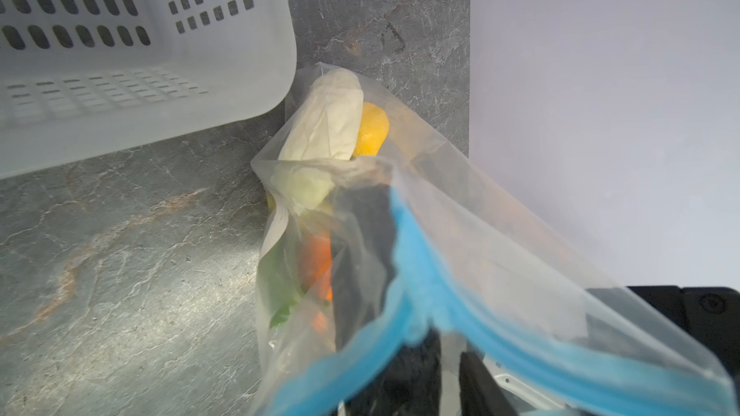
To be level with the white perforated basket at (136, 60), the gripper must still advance 14.7cm.
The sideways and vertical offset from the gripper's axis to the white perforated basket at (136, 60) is 16.9cm to the left and 9.2cm up.
